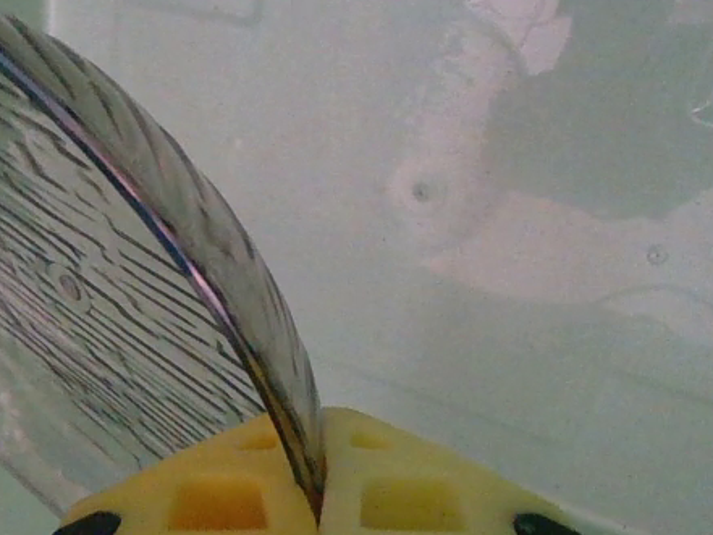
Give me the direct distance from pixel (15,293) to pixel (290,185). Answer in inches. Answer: 4.0
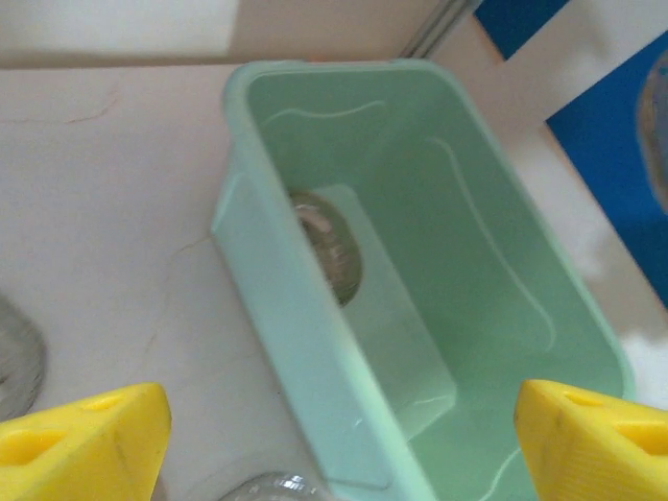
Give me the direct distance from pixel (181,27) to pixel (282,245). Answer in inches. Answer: 14.3
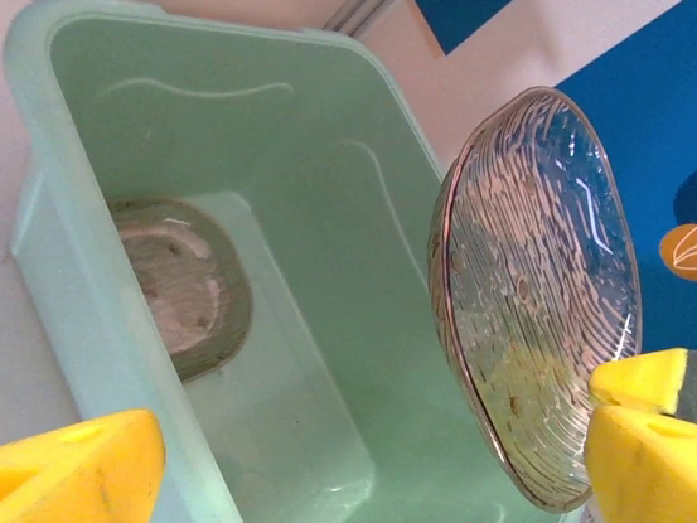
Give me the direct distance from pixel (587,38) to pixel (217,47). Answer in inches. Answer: 16.6
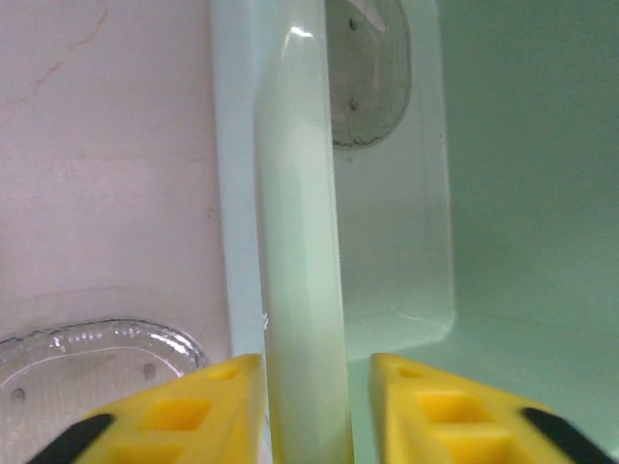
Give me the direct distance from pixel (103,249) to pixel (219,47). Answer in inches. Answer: 5.7
